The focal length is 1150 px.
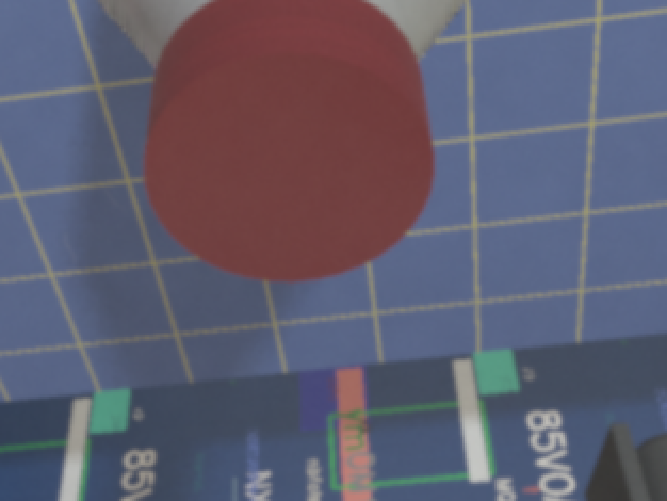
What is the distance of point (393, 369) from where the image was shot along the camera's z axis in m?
0.771

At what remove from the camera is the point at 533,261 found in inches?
15.81

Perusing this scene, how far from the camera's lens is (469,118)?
359 millimetres

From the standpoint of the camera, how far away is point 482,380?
0.756 meters

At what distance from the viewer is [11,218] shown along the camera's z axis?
1.241 feet
